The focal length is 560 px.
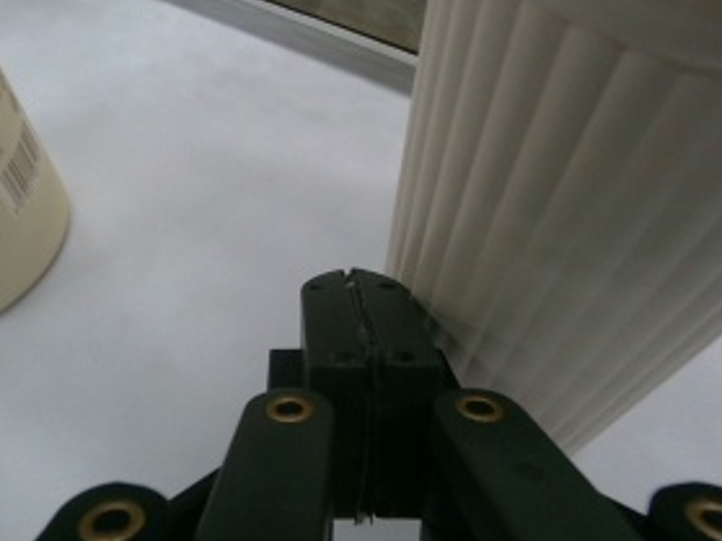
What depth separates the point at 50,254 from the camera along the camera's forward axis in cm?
16.1

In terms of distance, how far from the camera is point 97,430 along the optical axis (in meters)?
0.136

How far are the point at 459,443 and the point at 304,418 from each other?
0.019 meters

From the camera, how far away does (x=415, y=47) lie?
0.727 feet

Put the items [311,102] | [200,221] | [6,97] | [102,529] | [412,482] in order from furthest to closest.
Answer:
1. [311,102]
2. [200,221]
3. [6,97]
4. [412,482]
5. [102,529]

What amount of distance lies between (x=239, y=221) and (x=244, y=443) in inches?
4.83

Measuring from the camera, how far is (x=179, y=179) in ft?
0.614

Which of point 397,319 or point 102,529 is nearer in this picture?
point 102,529

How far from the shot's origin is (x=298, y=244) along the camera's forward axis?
0.174 metres

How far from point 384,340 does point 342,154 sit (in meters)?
0.125

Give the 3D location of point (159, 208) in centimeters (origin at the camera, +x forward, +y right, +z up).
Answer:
(18.0, -6.7, 2.0)

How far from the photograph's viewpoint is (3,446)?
132 millimetres

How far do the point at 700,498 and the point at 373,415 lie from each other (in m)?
0.038

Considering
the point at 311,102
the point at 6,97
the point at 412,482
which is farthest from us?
the point at 311,102

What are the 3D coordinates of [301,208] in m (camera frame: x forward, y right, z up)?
(0.182, -0.020, 0.020)

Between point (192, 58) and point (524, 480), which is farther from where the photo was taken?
point (192, 58)

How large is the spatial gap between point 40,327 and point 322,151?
108mm

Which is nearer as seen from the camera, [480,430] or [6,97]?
[480,430]

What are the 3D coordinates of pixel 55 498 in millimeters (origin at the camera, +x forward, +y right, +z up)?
(126, -73, -55)

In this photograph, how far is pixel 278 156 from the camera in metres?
0.195

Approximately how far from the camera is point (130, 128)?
201mm

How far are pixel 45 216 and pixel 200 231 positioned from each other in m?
0.046

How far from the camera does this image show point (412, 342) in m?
0.083
